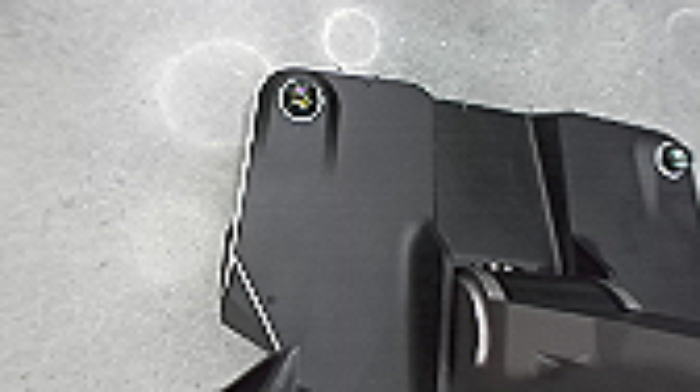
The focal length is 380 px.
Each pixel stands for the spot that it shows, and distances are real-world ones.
Prompt: Between the point at [468, 210] and the point at [243, 310], what's the distance?
Response: 313 mm.

Prompt: hey which is further back, the point at [556, 331] or the point at [406, 118]
Response: The point at [406, 118].

Prompt: What is the depth value of the point at [114, 77]?
Response: 741 mm.

Prompt: From where the camera is, is the point at [243, 310] the more distant one compared to the point at [468, 210]?
Response: No.

